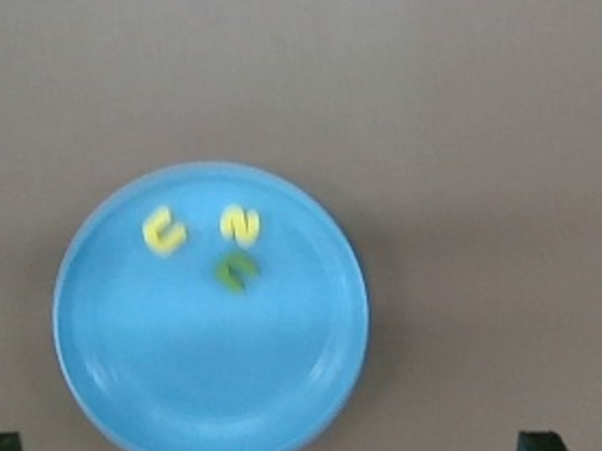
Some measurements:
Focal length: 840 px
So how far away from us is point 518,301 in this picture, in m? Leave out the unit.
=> 0.571
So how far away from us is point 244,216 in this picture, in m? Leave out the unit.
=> 0.546
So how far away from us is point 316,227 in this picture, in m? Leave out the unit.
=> 0.540
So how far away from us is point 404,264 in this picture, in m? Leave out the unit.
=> 0.564
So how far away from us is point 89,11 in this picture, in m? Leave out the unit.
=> 0.526
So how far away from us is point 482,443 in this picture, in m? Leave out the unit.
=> 0.589
